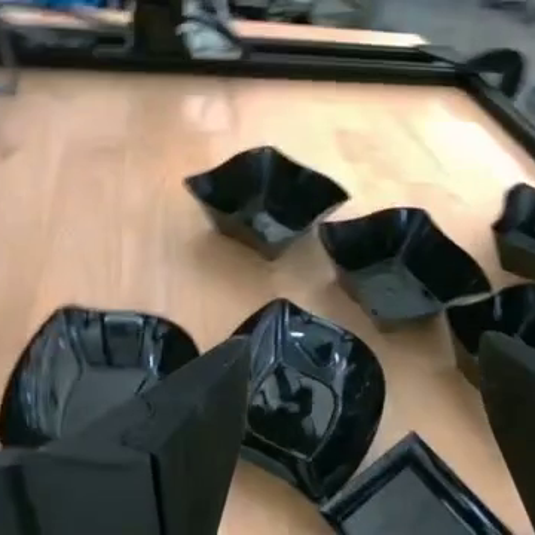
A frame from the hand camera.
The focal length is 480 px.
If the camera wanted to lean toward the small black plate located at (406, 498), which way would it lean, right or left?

Right.

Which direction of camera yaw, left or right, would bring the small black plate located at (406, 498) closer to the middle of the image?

Right.

